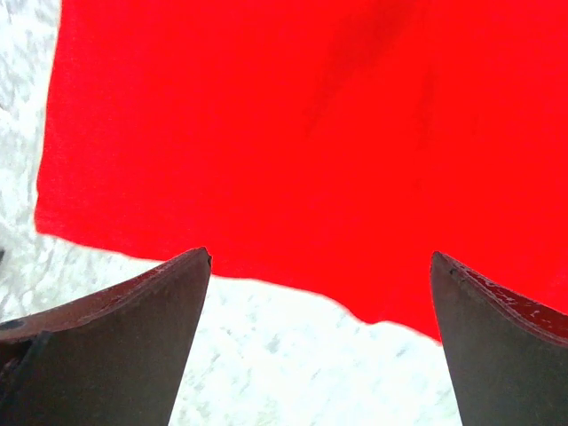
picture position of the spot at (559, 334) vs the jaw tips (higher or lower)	lower
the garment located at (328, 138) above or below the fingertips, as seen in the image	above
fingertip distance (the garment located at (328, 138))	4.6 inches
